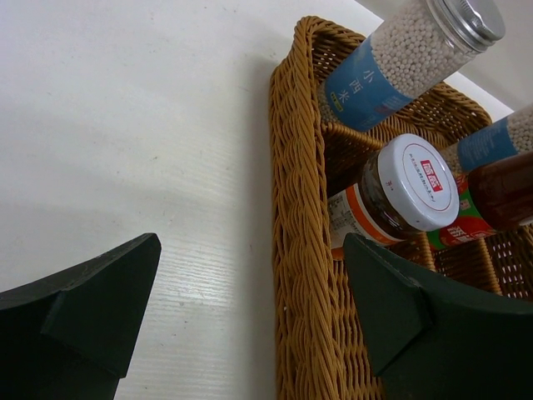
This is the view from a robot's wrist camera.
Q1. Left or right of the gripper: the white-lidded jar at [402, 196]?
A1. right

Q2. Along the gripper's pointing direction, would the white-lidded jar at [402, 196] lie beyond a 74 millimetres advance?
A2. no

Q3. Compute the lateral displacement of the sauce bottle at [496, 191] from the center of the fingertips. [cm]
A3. right: 17 centimetres

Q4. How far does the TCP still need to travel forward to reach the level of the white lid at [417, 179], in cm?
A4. 5 centimetres

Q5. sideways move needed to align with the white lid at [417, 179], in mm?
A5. right: 97 millimetres

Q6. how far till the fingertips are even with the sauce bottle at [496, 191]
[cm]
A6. 7 centimetres

